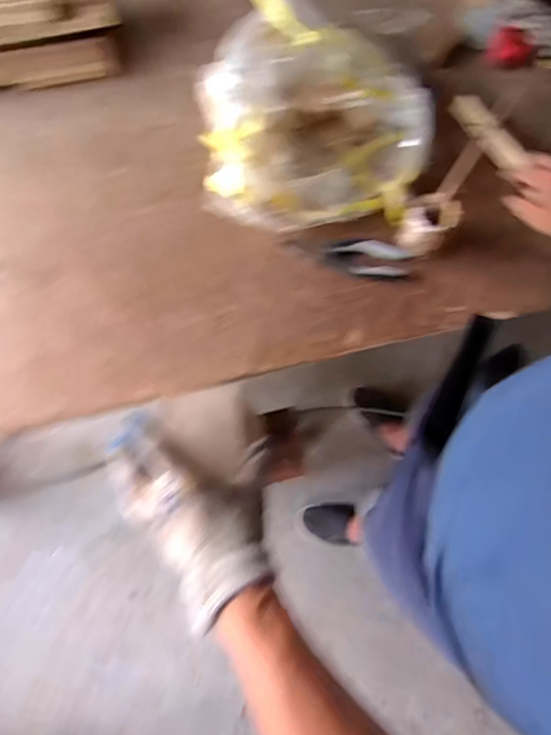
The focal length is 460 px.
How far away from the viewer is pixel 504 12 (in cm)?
70.0

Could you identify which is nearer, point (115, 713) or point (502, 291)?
point (502, 291)

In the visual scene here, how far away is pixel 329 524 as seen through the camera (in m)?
1.278

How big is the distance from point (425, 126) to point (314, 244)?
0.794 ft

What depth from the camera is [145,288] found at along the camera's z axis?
70.9 cm

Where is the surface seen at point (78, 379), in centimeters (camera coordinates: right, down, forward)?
(-28.3, 1.5, 69.0)

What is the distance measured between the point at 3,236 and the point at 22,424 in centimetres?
29.3

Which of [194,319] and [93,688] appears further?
[93,688]

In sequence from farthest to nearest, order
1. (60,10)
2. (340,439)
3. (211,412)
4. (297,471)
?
(340,439)
(297,471)
(60,10)
(211,412)

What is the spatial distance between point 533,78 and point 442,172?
237mm

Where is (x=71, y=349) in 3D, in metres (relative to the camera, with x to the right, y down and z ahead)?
(-0.297, -0.030, 0.695)

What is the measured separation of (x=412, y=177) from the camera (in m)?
0.716

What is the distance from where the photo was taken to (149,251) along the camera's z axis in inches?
28.31

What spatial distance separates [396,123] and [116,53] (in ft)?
1.565

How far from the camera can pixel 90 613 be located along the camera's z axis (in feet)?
4.229

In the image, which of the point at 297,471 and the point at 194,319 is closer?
the point at 194,319

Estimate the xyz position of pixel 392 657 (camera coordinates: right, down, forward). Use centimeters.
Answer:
(32.0, 77.5, 127.4)

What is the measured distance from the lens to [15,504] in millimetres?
1414

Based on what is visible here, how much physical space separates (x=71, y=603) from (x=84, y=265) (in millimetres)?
987

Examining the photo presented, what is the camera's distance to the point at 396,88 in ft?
2.129

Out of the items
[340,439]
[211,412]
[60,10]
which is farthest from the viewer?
[340,439]

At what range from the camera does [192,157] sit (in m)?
0.746

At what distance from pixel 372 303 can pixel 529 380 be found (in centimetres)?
34.0
